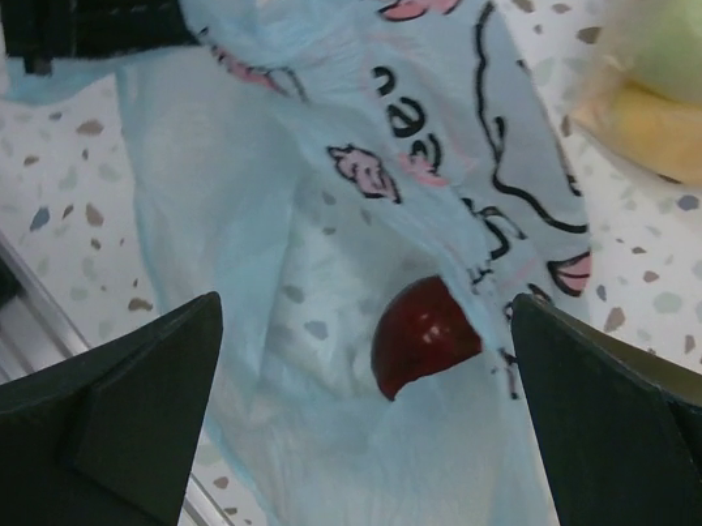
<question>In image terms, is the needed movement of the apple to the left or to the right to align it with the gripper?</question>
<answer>left</answer>
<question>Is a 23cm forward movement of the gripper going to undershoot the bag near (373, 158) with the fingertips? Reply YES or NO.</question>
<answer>NO</answer>
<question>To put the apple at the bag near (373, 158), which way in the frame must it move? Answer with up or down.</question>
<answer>up</answer>
